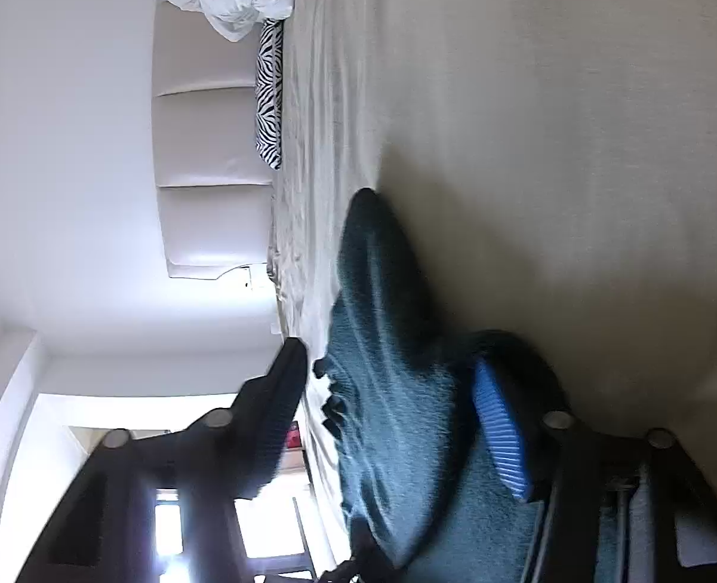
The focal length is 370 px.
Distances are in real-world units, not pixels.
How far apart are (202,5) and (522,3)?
1.00 metres

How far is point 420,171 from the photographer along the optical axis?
0.16m

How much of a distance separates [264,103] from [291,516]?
9.235 feet

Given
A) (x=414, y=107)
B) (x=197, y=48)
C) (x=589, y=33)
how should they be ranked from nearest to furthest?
1. (x=589, y=33)
2. (x=414, y=107)
3. (x=197, y=48)

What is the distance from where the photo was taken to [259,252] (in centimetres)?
188.6

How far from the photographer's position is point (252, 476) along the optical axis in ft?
0.24

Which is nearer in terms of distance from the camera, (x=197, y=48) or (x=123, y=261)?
(x=197, y=48)

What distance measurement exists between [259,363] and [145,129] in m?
1.61

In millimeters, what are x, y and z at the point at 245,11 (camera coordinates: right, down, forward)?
(-339, -763, 779)

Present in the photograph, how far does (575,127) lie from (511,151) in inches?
1.08

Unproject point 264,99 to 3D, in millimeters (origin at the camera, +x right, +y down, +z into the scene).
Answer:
(-356, -682, 1184)

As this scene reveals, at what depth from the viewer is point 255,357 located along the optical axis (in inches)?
96.31

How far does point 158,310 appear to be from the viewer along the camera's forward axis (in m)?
2.17

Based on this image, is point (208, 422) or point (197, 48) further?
point (197, 48)

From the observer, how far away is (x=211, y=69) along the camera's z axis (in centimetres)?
128.6

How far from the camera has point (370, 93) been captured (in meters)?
0.20

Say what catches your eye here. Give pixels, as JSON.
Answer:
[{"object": "white wall", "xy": [42, 106]}, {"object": "sweater", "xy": [400, 405]}, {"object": "bright window", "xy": [173, 524]}]

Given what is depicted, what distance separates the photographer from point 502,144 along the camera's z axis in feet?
0.33
